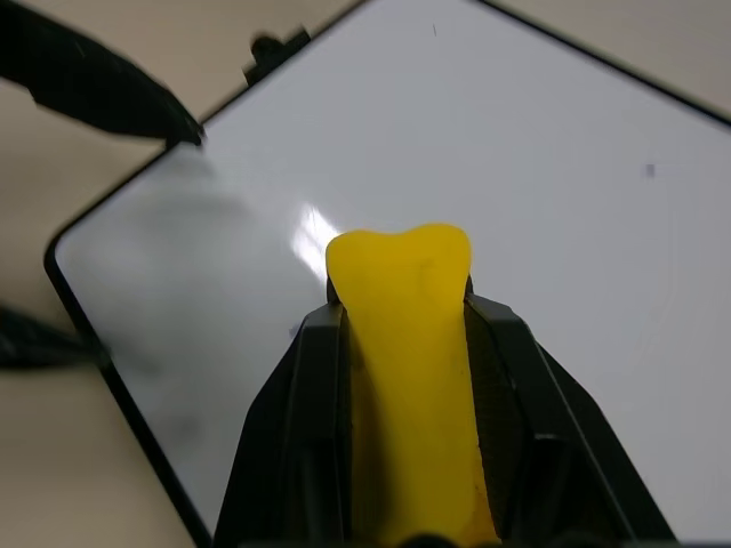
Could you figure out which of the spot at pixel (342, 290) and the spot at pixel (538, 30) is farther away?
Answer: spot at pixel (538, 30)
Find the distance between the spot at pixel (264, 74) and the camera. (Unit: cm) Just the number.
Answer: 17.9
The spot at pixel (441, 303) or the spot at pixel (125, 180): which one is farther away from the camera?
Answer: spot at pixel (125, 180)
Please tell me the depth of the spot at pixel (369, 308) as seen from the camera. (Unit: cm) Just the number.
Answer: 9.6
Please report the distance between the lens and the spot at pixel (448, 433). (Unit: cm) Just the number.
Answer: 8.5
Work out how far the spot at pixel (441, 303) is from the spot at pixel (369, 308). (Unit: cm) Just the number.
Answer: 1.5
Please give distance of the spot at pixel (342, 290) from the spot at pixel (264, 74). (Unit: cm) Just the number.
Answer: 12.1
